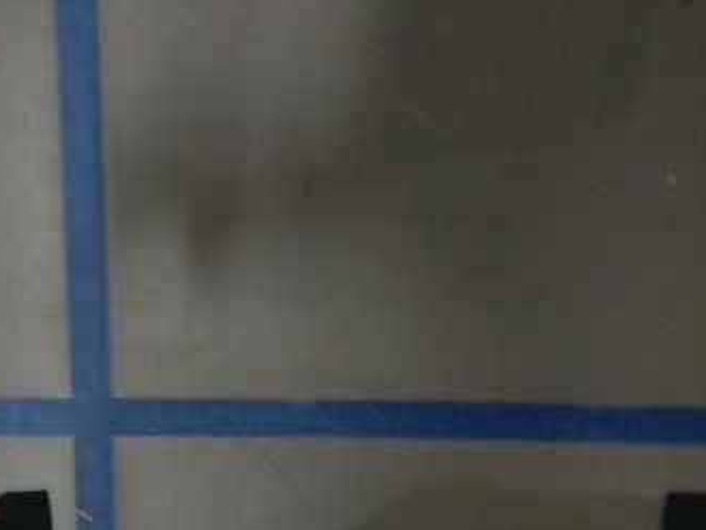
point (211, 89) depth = 22.7 cm.
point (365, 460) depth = 25.2 cm.
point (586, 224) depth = 24.4 cm.
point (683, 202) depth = 24.4 cm.
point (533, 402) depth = 25.3 cm.
